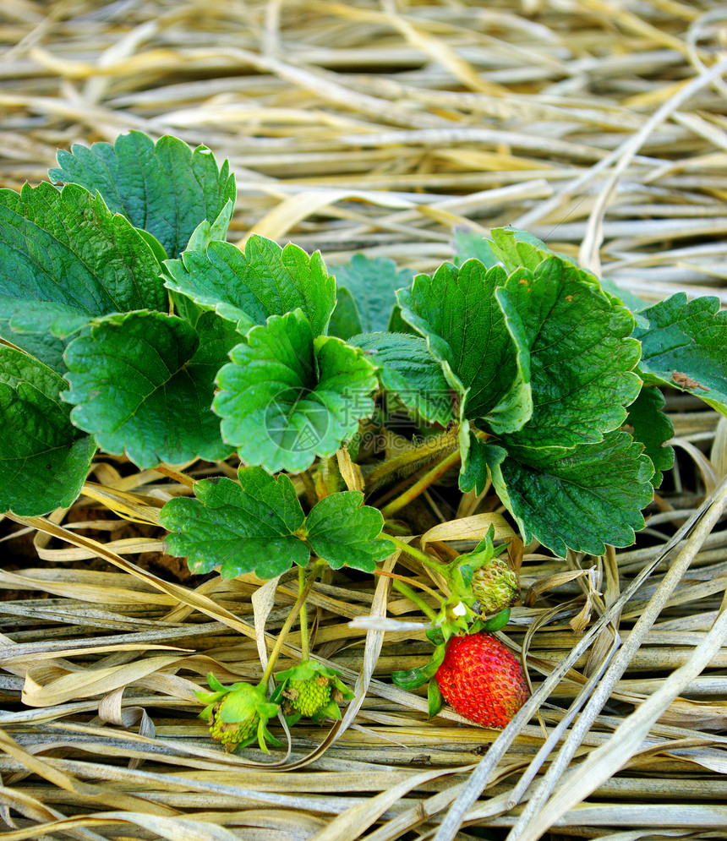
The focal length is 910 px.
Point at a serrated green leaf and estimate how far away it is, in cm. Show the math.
Pixel: (571, 353)
Edge pixels: (550, 257), (589, 441)
Size in the image = sqrt((589 - 550)**2 + (441 - 257)**2) = 188 px
True size ~ 6.0 cm
Depth = focal length * true size / size in the image = 910 * 6.0 / 188 = 29.0 cm
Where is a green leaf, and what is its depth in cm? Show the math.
Pixel: (270, 526)
Edge pixels: (161, 518), (387, 543)
Size in the image = sqrt((387 - 161)**2 + (543 - 518)**2) = 227 px
True size ~ 7.5 cm
Depth = focal length * true size / size in the image = 910 * 7.5 / 227 = 30.1 cm
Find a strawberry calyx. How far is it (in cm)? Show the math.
Pixel: (237, 714)
Edge pixels: (198, 691), (279, 743)
Size in the image = sqrt((279 - 198)**2 + (743 - 691)**2) = 96 px
True size ~ 3.0 cm
Depth = focal length * true size / size in the image = 910 * 3.0 / 96 = 28.4 cm
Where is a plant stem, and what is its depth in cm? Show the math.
Pixel: (289, 625)
Edge pixels: (260, 685), (319, 561)
Size in the image = sqrt((319 - 260)**2 + (685 - 561)**2) = 137 px
True size ~ 4.4 cm
Depth = focal length * true size / size in the image = 910 * 4.4 / 137 = 29.2 cm
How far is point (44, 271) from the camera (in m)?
0.304
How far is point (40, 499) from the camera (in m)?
0.298
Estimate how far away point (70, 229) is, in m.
0.302
